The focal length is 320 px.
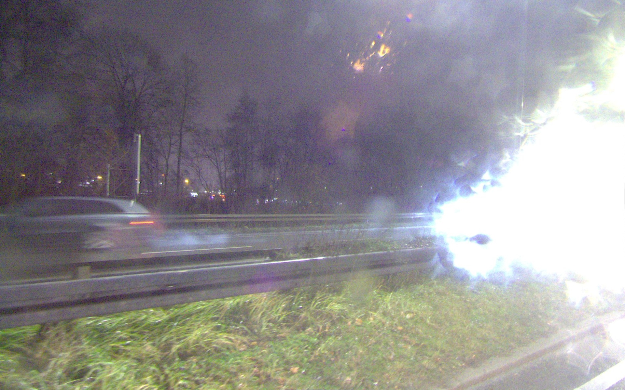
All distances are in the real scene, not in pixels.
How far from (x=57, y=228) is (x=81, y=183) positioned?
723 centimetres

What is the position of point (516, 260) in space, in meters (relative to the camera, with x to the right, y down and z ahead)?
(3.85, 1.16, 6.14)

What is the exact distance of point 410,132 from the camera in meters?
23.6

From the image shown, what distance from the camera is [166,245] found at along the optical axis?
936 cm

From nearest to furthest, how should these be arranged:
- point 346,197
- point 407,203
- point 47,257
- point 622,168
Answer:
point 47,257
point 346,197
point 407,203
point 622,168

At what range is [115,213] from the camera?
348 inches

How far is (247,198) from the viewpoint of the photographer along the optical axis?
18030mm

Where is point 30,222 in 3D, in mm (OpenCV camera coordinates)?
(-6969, 602, 7846)

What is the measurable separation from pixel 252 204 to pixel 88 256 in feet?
32.7

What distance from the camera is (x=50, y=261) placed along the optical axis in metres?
8.04

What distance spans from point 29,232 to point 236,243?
16.5ft

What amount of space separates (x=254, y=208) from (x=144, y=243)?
9.04 m

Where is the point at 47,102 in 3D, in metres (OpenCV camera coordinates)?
(-15.72, -5.36, 18.80)

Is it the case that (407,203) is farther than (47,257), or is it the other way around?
(407,203)

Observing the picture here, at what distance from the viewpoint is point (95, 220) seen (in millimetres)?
8572

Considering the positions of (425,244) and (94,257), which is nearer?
(425,244)

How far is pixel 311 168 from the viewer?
21881mm

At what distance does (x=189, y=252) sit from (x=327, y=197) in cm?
1594

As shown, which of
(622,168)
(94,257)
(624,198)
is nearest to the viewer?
(94,257)

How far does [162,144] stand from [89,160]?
2309 centimetres

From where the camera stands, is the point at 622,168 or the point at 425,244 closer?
the point at 425,244

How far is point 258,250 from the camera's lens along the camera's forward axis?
8.45 m

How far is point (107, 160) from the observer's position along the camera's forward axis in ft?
40.5
